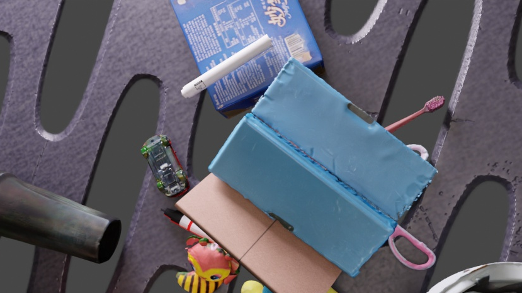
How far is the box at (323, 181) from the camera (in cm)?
70.4
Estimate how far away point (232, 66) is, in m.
0.73
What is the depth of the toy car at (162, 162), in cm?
81.0
